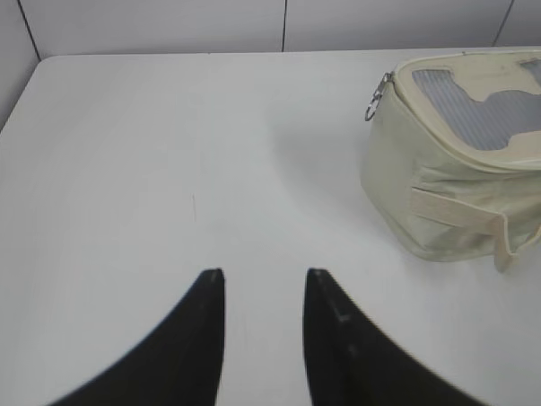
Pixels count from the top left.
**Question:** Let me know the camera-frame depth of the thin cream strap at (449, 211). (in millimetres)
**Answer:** 320

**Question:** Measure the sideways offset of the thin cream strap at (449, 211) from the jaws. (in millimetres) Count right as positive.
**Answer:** 136

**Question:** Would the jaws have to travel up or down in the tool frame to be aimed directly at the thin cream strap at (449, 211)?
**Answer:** down

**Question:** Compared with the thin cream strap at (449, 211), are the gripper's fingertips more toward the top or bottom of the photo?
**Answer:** bottom

